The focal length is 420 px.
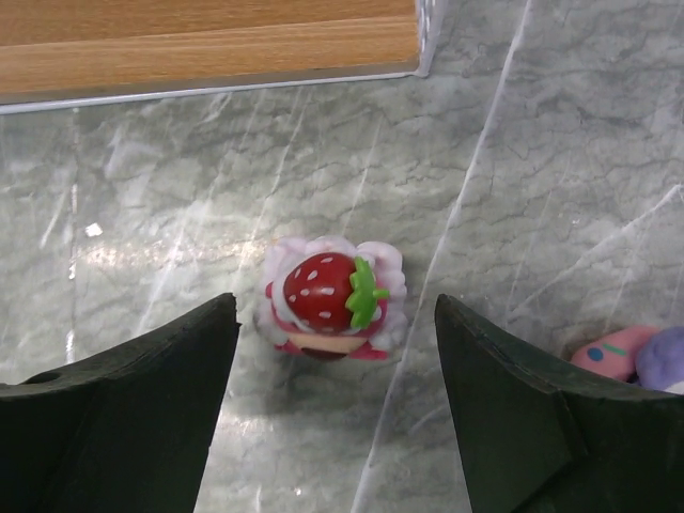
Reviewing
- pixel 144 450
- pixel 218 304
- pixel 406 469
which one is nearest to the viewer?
pixel 144 450

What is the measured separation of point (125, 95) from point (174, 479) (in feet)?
0.503

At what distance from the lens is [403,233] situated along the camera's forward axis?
174mm

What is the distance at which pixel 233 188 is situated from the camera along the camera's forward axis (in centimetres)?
17.6

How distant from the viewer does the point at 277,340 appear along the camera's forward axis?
135mm

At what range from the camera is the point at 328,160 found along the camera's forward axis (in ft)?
0.580

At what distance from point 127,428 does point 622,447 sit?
0.266ft

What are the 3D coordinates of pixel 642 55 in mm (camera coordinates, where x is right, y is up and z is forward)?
(126, 86, 179)

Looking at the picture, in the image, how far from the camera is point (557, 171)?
0.575 ft

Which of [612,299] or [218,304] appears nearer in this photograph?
[218,304]

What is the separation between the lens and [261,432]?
0.552 ft

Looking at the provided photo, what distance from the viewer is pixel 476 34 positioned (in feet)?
0.592

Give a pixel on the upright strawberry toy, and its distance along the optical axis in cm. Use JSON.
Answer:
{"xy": [329, 297], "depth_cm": 10.2}

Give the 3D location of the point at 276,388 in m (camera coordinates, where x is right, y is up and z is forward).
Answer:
(-0.030, -0.054, 0.170)

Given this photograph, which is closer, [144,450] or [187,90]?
[144,450]

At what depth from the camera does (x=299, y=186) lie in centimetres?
17.6

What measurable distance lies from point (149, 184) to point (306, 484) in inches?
5.49

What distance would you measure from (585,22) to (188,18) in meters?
0.168
